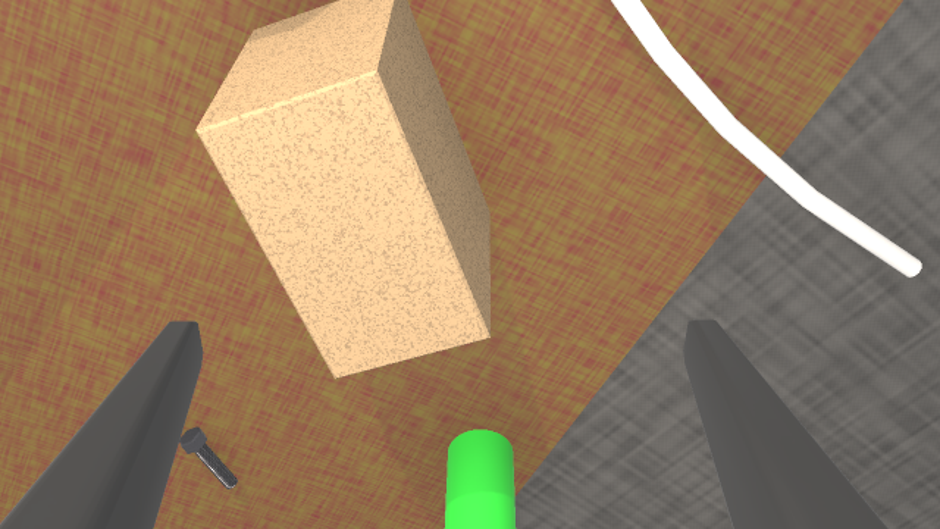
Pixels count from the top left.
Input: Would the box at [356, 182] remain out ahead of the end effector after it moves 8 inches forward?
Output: no
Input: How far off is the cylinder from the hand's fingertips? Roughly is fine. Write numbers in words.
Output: ten inches
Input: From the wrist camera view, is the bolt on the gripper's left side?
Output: yes
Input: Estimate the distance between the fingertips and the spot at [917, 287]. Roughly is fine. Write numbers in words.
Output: eleven inches
